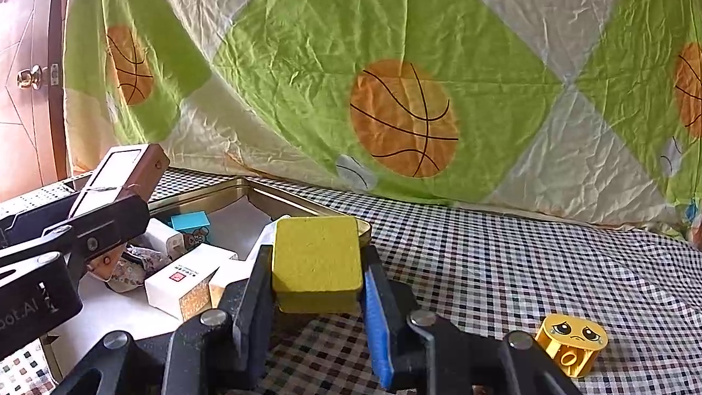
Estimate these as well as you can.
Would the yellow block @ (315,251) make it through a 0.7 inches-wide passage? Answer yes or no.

No.

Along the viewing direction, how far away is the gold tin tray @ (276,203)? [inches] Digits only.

15.2

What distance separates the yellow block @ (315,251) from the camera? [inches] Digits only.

4.2

